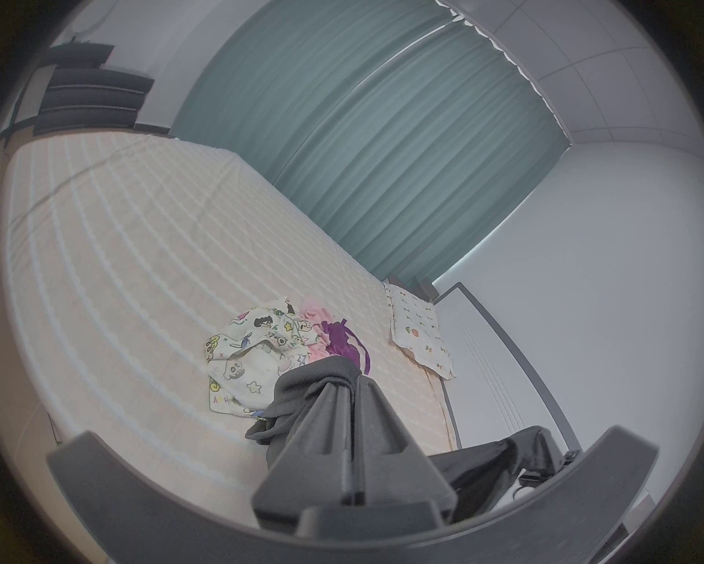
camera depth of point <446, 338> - 1123 millimetres
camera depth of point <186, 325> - 295 millimetres
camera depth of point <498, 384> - 666 millimetres
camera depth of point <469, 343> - 958 millimetres
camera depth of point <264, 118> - 1281 millimetres
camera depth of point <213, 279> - 413 millimetres
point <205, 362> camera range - 283 millimetres
